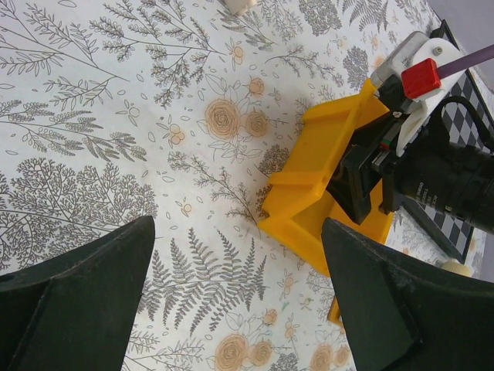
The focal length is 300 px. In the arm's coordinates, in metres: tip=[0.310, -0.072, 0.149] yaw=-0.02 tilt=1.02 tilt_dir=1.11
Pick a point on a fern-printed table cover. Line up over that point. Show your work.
Fern-printed table cover: pixel (158, 108)
Going straight down, the gripper lands at: (149, 209)
Offset right in the picture ≈ 0.005 m
Offset up in the picture ≈ 0.087 m
Picture right, in the arm's axes = (cos(yaw), sin(yaw)) = (cos(-0.02), sin(-0.02)) = (1.000, -0.020)
Picture up, in the arm's axes = (-sin(yaw), cos(yaw)) = (0.020, 1.000)
Move = offset right × picture right + offset up × picture up = 0.005 × (1.000, -0.020) + 0.087 × (0.020, 1.000) = (0.007, 0.087) m
New position = tip + move = (0.310, -0.072) + (0.007, 0.087) = (0.317, 0.015) m
Distance to move = √(0.007² + 0.087²) = 0.087 m
Lined up already (within 0.02 m)? 0.087 ≥ 0.02, so no
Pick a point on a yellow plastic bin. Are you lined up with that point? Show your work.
Yellow plastic bin: pixel (297, 204)
Going straight down, the gripper lands at: (149, 209)
Offset right in the picture ≈ 0.109 m
Offset up in the picture ≈ 0.005 m
Picture right, in the arm's axes = (cos(yaw), sin(yaw)) = (cos(-0.02), sin(-0.02)) = (1.000, -0.020)
Picture up, in the arm's axes = (-sin(yaw), cos(yaw)) = (0.020, 1.000)
Move = offset right × picture right + offset up × picture up = 0.109 × (1.000, -0.020) + 0.005 × (0.020, 1.000) = (0.109, 0.003) m
New position = tip + move = (0.310, -0.072) + (0.109, 0.003) = (0.419, -0.069) m
Distance to move = √(0.109² + 0.003²) = 0.109 m
Lined up (within 0.02 m)? 0.109 ≥ 0.02, so no
